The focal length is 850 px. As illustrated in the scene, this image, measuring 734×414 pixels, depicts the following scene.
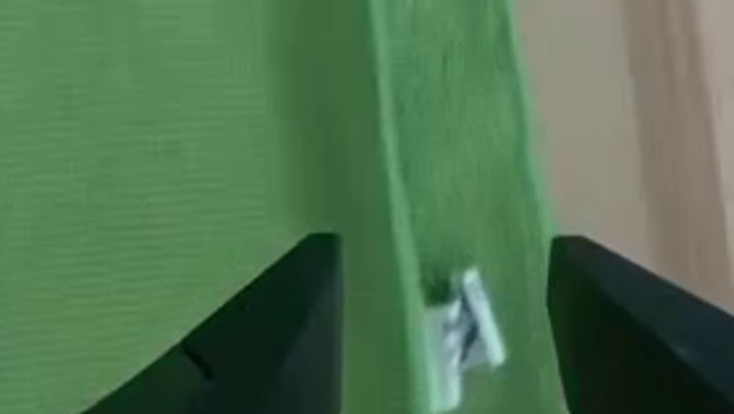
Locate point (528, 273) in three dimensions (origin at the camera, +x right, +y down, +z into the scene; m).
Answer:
(0.035, 0.014, 0.186)

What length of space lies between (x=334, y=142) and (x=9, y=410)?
0.267 feet

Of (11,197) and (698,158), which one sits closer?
(11,197)

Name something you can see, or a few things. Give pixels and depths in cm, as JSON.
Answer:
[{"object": "small white tag", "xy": [465, 331], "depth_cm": 18.4}]

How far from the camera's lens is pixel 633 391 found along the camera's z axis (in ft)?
0.271

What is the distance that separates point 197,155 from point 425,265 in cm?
5.3

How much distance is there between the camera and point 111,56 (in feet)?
0.550

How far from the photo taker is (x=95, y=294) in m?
0.170

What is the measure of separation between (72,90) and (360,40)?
0.058m

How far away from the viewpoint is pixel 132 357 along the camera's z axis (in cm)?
17.2

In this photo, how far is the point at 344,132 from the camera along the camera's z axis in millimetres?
177

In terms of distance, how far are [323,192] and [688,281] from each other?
0.087 metres

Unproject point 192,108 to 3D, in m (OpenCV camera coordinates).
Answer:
(-0.035, -0.020, 0.171)

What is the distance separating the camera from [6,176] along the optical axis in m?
0.166

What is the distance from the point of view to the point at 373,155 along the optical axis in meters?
0.178

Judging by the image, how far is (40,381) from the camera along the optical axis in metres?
0.169

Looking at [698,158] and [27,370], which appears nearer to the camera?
[27,370]
